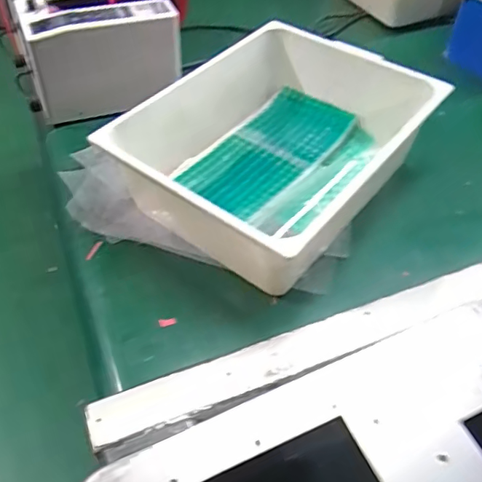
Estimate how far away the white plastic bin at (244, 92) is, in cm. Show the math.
Edges: (351, 45), (177, 236)
Actual size ≈ 33.2 cm
Size in pixels = √((351 − 177)² + (236 − 45)²) = 258 px
Focal length ≈ 500 px
Depth = focal length × actual size / size in pixels = 500 × 33.2 / 258 = 64.3 cm
